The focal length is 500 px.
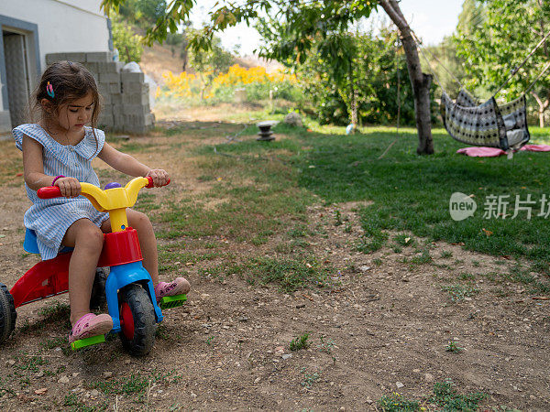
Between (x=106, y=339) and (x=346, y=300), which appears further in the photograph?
(x=346, y=300)

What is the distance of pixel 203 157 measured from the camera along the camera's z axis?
778 centimetres

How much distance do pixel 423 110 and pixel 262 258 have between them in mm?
4529

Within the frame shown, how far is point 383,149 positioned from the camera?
8.37m

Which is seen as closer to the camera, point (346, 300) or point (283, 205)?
point (346, 300)

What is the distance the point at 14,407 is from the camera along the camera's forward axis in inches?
76.6

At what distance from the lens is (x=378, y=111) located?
13683mm

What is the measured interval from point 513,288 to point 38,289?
2.66 m

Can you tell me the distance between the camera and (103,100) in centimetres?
248

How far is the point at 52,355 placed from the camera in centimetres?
232

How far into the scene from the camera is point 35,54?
10.5 m

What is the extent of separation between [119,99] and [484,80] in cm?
843

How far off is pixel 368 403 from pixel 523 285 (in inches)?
66.1

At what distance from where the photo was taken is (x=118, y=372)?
2162 millimetres

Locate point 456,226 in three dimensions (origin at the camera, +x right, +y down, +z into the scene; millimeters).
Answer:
(1510, 171, 4136)

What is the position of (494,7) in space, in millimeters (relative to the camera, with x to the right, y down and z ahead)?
(4884, -4415, 11066)

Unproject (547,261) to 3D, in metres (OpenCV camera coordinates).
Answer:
(1.86, 0.38, 3.39)

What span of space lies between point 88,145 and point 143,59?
38.1 meters

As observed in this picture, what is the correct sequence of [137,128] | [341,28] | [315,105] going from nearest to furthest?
1. [341,28]
2. [137,128]
3. [315,105]

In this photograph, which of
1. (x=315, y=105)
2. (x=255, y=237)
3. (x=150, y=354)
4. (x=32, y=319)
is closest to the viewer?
(x=150, y=354)

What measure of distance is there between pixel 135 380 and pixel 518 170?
5566 mm

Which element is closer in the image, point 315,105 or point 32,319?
point 32,319

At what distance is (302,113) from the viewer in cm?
1527
